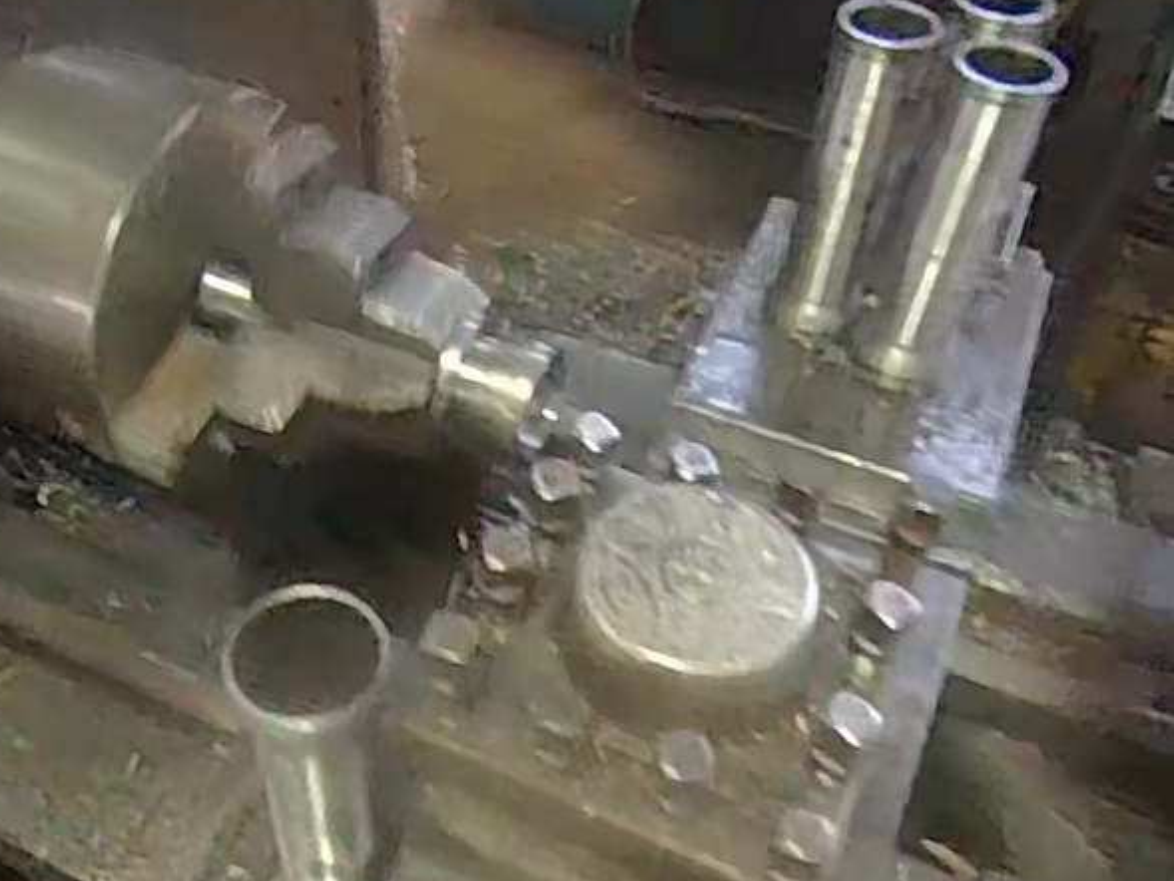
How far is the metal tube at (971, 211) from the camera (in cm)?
66.5
